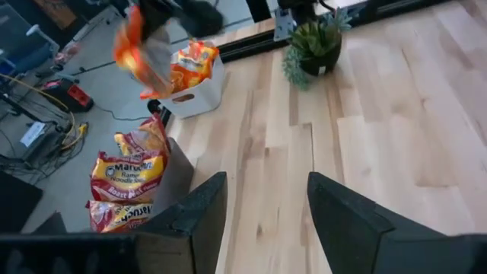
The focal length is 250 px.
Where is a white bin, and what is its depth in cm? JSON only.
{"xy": [205, 92], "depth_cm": 55.2}
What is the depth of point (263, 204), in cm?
39.0
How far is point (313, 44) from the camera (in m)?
0.451
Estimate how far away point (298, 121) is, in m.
0.470
